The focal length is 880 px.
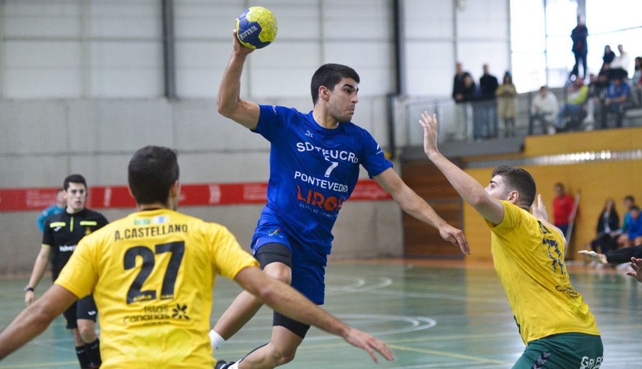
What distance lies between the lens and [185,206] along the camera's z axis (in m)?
29.0

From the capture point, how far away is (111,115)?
28344mm

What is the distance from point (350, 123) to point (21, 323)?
12.5ft

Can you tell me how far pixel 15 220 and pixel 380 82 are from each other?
13146 mm

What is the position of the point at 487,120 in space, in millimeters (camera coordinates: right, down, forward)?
(5043, -1949, 26766)

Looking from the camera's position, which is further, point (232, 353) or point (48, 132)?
point (48, 132)

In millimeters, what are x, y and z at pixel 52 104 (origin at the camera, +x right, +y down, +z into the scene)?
(-8447, -2522, 27703)

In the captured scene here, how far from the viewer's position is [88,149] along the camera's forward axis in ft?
92.6

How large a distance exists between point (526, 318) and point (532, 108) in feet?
68.1

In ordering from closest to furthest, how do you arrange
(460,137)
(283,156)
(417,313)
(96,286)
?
(96,286), (283,156), (417,313), (460,137)

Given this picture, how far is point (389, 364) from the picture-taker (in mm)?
10188

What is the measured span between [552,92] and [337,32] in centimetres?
917

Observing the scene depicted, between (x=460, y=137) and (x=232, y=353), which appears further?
(x=460, y=137)

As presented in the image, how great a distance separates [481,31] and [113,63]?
512 inches

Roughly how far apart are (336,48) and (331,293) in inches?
551

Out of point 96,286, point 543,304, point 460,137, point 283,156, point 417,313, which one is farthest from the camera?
point 460,137

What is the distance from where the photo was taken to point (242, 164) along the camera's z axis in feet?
97.6

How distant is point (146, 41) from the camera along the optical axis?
28.6m

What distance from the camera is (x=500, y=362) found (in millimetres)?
9867

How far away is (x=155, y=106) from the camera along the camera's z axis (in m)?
28.7

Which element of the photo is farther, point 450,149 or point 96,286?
point 450,149

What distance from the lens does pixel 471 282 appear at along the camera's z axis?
67.1 ft

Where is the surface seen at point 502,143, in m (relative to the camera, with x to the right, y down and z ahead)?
(5.44, -1.24, 26.50)
